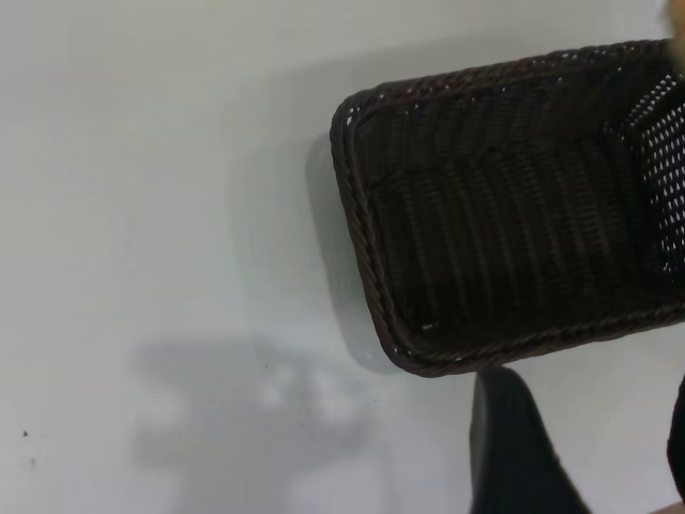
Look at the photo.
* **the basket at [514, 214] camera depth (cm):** 52.6
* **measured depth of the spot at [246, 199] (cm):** 52.0
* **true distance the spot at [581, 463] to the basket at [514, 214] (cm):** 20.5
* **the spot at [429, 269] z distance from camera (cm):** 50.8
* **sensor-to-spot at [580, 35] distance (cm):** 58.8
